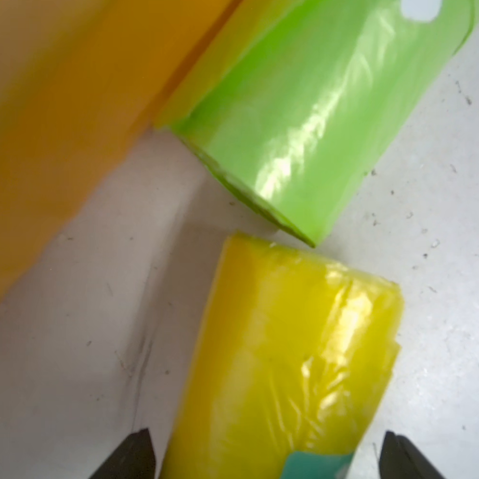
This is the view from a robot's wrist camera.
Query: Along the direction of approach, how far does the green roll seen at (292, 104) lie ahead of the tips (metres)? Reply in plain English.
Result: In the pointing direction, the distance still to close between the jaws and the green roll seen at (292, 104) is 0.013 metres.
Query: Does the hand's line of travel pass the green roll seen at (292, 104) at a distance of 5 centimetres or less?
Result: no
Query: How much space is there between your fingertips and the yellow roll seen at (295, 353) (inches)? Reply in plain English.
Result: The Euclidean distance from the gripper fingertips to the yellow roll seen at (295, 353) is 1.6 inches.
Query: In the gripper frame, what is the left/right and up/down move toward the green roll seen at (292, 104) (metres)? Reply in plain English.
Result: The in-plane displacement from the gripper axis to the green roll seen at (292, 104) amounts to 0.002 metres to the right and 0.086 metres up.
